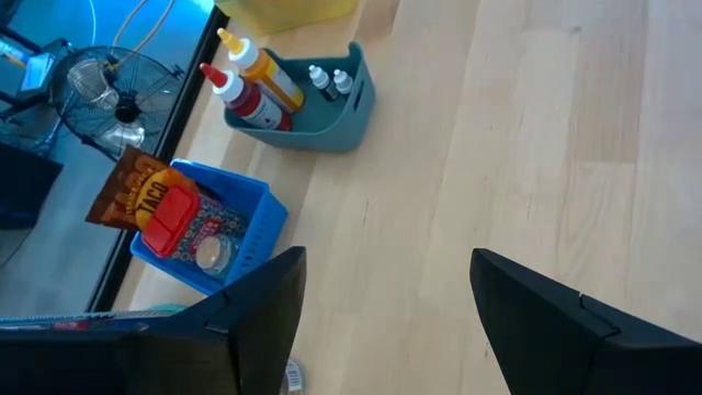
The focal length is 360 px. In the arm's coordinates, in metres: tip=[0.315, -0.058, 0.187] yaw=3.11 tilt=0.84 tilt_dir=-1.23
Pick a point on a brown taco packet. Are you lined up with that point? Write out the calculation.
Brown taco packet: pixel (115, 207)
Spot straight below the gripper: (462, 319)
Gap right in the picture ≈ -0.292 m
Gap up in the picture ≈ 0.101 m
Picture right, in the arm's axes = (cos(yaw), sin(yaw)) = (cos(3.11), sin(3.11)) = (-1.000, 0.032)
Picture up, in the arm's axes = (-sin(yaw), cos(yaw)) = (-0.032, -1.000)
Move = gap right * picture right + gap up * picture up = -0.292 * (-1.000, 0.032) + 0.101 * (-0.032, -1.000) = (0.289, -0.110) m
Target = tip + move = (0.315, -0.058) + (0.289, -0.110) = (0.604, -0.168) m
Length of the move = sqrt(0.289^2 + (-0.110)^2) = 0.309 m
Lined up (within 0.02 m)? 0.309 >= 0.02, so no
